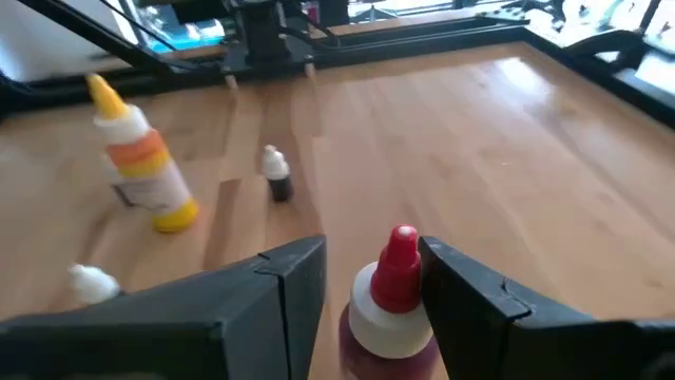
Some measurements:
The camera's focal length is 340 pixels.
Check the distance from my fingertips to the tall yellow bottle located at (155, 188).
Answer: 19.0 cm
Check the distance from my fingertips to the red-capped bottle located at (387, 342).
Answer: 2.8 cm
